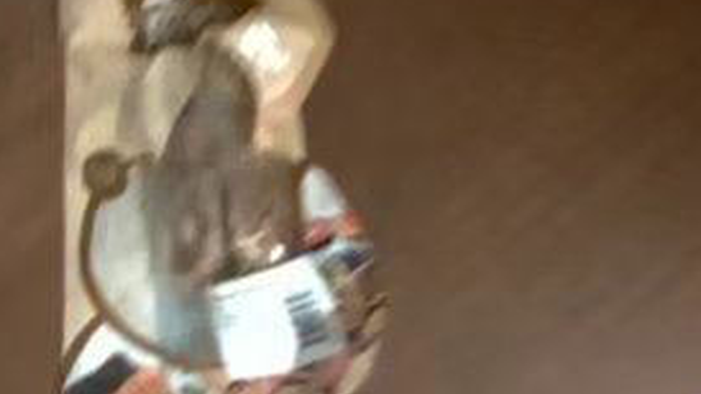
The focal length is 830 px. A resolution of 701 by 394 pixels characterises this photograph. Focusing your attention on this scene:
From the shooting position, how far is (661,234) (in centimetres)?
36.1

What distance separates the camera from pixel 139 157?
35.7cm

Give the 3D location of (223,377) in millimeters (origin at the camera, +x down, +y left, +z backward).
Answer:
(72, 52, -337)

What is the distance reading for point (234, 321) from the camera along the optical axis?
1.061ft

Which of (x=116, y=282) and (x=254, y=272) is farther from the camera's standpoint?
(x=116, y=282)

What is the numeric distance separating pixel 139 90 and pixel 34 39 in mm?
74

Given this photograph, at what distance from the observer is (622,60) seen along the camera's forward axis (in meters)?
0.374

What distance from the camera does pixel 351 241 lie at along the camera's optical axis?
328mm

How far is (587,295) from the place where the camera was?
357mm

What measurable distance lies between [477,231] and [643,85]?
97 millimetres

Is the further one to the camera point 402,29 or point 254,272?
point 402,29

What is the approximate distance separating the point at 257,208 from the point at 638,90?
0.176 metres

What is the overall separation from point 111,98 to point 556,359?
0.220 meters

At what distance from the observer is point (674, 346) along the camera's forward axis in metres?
0.353

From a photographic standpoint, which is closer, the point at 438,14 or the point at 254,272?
the point at 254,272

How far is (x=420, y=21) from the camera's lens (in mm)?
380

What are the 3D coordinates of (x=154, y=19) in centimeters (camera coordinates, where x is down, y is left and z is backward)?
(-7.7, 8.5, -34.7)

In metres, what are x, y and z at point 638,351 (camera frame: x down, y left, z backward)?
(0.062, -0.115, -0.353)

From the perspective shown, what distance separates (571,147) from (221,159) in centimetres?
15.1

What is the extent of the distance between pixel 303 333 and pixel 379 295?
0.033 metres

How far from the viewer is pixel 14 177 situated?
372mm
